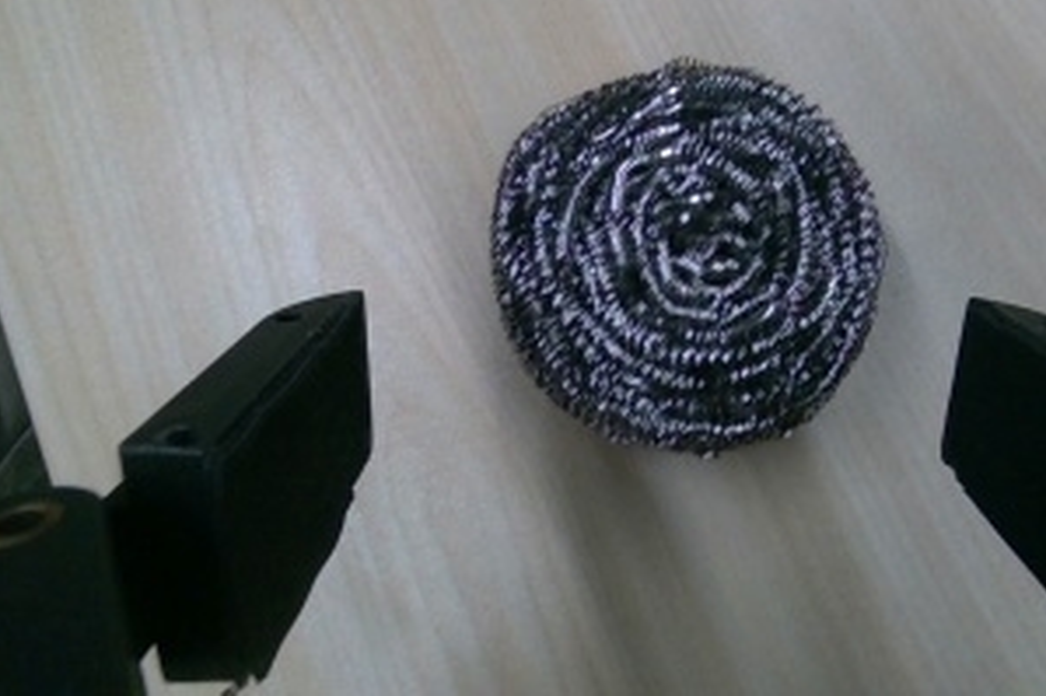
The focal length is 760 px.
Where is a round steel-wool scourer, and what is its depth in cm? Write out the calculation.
Location: (690, 232)
Edge pixels: (505, 322), (873, 199)
Size in the image = sqrt((873 - 505)^2 + (322 - 199)^2) = 388 px
True size: about 5.8 cm
Depth = focal length * true size / size in the image = 760 * 5.8 / 388 = 11.4 cm
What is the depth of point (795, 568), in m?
0.136
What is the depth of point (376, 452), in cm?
14.4
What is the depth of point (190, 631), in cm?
6.4
